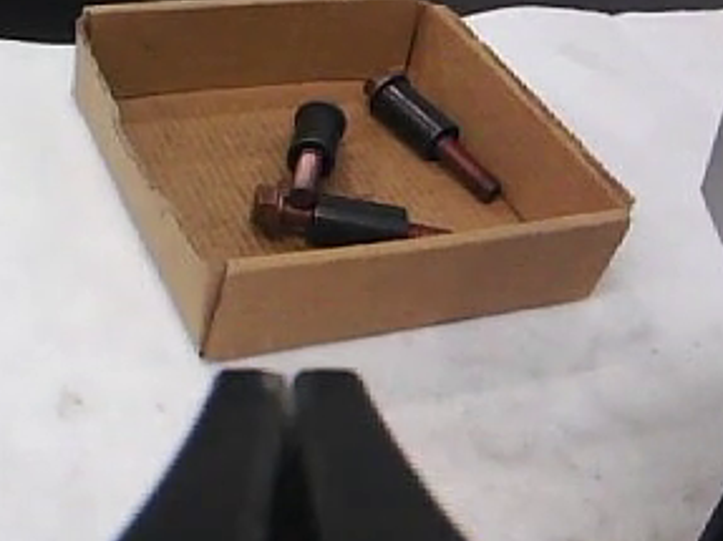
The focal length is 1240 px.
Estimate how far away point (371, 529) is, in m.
0.086
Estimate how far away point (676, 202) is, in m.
0.510
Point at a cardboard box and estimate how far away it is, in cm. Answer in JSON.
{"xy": [414, 280], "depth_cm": 39.5}
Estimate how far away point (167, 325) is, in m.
0.392
